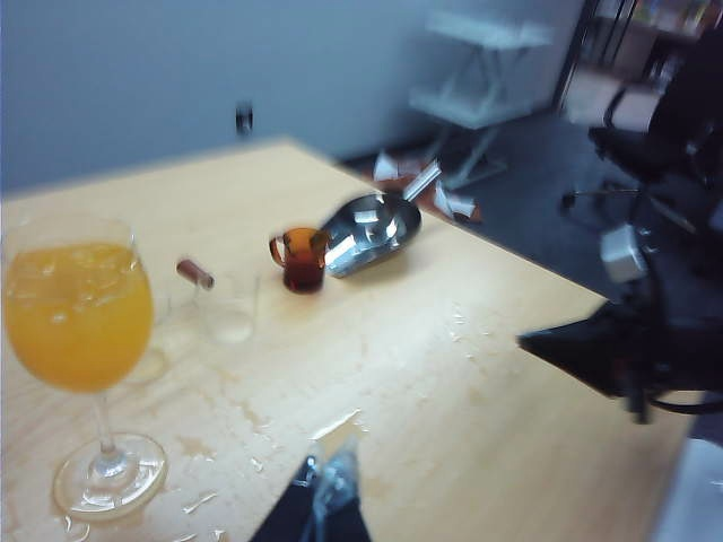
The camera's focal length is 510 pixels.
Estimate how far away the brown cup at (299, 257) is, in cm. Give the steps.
True span ≈ 7.6 cm
Endpoints: (299, 228), (299, 291)
Apparent span = 291 − 228 = 63 px
Depth = focal length × true span / apparent span = 510 × 7.6 / 63 = 61.5 cm
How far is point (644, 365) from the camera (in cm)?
38.0
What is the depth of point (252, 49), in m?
2.066
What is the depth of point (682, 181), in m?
2.396
